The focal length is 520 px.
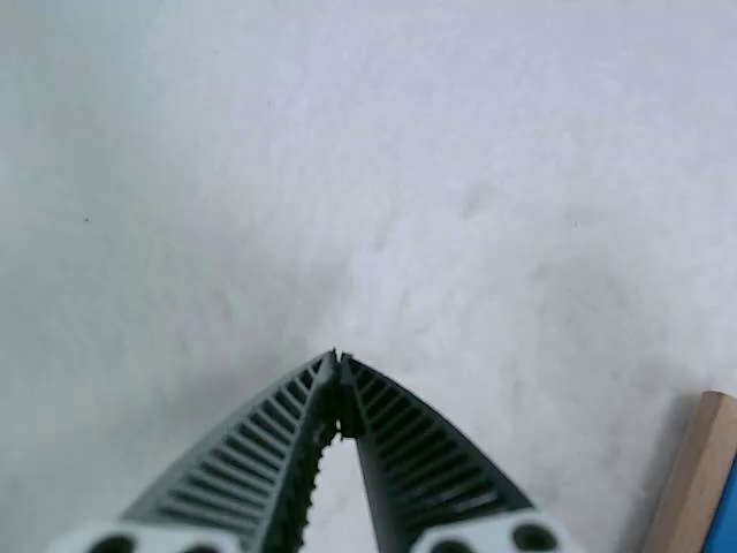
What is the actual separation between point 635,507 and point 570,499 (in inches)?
0.79

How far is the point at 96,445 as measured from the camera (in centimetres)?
14.0

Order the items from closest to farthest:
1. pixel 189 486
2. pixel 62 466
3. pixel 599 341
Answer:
pixel 189 486, pixel 62 466, pixel 599 341

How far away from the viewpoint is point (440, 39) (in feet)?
0.555

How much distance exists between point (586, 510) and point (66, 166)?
181mm

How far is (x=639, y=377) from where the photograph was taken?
0.524ft

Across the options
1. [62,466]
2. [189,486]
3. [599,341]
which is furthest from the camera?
[599,341]

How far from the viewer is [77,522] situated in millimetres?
137

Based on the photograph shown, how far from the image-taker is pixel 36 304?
0.144m

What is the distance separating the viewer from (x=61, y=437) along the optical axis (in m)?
0.140

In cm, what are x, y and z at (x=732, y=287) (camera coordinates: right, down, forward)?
(11.7, 0.3, 16.8)

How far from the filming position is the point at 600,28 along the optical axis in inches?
6.94

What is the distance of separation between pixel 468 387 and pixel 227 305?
0.243ft

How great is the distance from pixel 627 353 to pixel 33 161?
18.4 centimetres

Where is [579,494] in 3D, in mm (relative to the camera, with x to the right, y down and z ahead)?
(62, 63, 152)

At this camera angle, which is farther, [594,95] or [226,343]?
[594,95]

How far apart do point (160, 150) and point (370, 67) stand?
0.227 ft

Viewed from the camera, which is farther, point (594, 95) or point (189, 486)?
point (594, 95)

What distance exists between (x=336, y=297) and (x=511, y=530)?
89 millimetres

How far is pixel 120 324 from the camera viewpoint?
0.477ft

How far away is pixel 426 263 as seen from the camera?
15.8cm

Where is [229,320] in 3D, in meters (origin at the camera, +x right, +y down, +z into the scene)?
(-0.040, 0.012, 0.149)

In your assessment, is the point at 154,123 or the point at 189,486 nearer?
the point at 189,486
